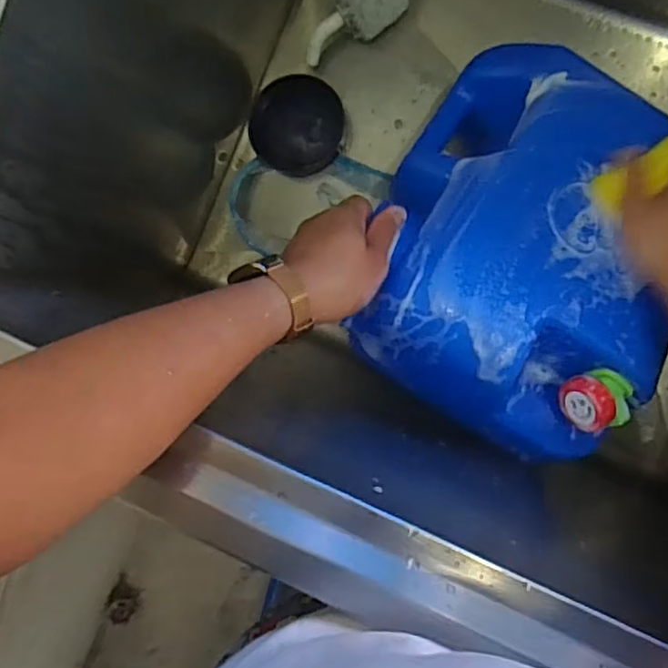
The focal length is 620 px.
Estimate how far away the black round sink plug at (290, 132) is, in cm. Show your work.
Endpoints: (297, 73), (298, 178)
Actual size ≈ 11.9 cm
Apparent size = √((298 − 297)² + (178 − 73)²) = 105 px
Depth = focal length × actual size ÷ apparent size = 620 × 11.9 ÷ 105 = 70.3 cm
